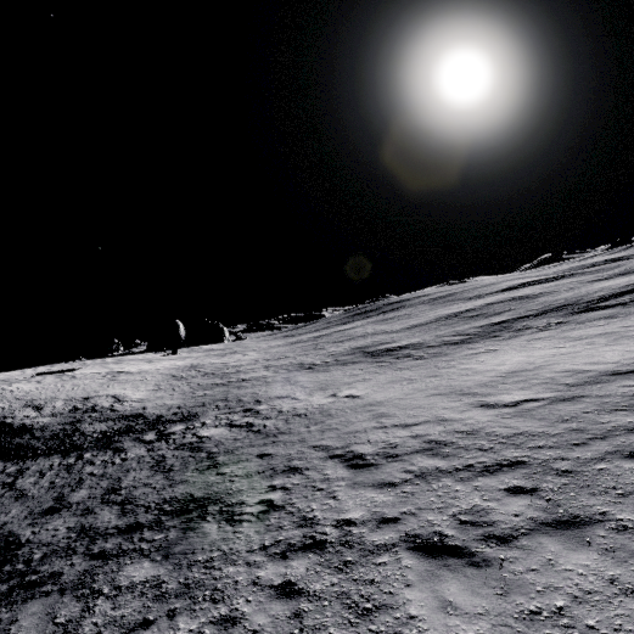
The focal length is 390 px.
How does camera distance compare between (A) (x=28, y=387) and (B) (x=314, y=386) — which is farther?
(A) (x=28, y=387)

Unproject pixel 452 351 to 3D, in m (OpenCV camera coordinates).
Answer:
(8.27, 2.16, 23.45)

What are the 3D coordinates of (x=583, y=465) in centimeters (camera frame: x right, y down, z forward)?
(473, 265, 672)

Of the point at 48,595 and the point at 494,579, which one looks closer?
the point at 494,579

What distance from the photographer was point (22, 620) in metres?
7.29

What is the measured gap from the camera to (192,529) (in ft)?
29.1

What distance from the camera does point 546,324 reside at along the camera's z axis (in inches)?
925

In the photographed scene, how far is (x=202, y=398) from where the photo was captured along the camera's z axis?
26691 millimetres

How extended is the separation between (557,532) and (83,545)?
10.6m

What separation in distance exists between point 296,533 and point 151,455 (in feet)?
37.5

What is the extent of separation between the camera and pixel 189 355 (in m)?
72.1

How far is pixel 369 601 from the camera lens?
5.02 metres

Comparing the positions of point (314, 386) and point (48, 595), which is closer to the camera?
point (48, 595)

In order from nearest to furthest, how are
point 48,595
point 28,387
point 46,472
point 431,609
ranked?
1. point 431,609
2. point 48,595
3. point 46,472
4. point 28,387

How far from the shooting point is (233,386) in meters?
28.8

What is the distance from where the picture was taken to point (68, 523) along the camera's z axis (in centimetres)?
1166

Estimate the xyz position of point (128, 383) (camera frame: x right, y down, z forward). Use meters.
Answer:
(-18.14, 6.59, 38.19)

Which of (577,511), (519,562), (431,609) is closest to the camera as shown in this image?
(431,609)

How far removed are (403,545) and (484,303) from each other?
1683 inches

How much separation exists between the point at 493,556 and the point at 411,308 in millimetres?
70865

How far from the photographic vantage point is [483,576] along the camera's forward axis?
16.0 ft

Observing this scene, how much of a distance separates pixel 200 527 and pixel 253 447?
205 inches

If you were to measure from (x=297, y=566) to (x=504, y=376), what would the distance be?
437 inches
